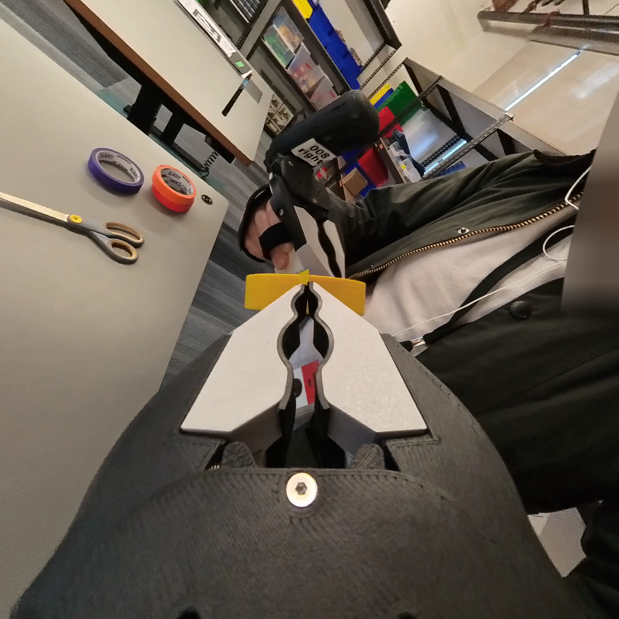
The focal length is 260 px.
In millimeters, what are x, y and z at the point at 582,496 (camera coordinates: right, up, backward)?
(248, -170, -236)

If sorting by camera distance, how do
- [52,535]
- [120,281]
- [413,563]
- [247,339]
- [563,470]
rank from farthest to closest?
[120,281] > [52,535] > [563,470] > [247,339] > [413,563]

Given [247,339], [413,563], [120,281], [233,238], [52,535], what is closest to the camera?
[413,563]

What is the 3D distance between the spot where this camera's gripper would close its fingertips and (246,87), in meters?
1.77

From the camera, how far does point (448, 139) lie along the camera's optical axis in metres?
2.84

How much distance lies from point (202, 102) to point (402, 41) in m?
3.97

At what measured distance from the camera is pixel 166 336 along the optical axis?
0.48 metres

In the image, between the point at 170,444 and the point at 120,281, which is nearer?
the point at 170,444

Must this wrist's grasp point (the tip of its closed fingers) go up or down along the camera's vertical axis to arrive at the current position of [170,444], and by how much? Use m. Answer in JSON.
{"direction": "down", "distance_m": 0.047}

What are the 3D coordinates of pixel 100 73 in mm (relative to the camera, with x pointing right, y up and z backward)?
(-1431, 1614, -1780)

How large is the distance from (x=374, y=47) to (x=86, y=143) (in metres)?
4.49

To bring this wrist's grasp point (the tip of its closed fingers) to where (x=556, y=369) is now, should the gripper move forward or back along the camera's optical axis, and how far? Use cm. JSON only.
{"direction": "forward", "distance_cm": 9.3}

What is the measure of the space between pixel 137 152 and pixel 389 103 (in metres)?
3.26

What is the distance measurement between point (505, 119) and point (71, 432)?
237.6 centimetres

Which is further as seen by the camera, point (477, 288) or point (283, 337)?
point (477, 288)

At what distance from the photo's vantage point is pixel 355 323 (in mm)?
102

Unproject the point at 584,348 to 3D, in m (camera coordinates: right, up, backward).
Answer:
(0.254, -0.036, -0.240)

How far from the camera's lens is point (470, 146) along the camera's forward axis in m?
1.79

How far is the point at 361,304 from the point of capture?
198 millimetres

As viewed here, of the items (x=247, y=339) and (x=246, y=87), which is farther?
(x=246, y=87)

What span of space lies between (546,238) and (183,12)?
1868 mm

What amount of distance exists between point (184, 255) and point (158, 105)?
743 mm

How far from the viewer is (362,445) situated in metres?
0.06

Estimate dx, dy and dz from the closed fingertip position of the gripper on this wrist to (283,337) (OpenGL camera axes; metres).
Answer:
(-0.009, -0.025, 0.056)

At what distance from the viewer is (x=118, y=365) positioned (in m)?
0.41

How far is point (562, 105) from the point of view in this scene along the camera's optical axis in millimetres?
2206

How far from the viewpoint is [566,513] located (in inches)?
43.80
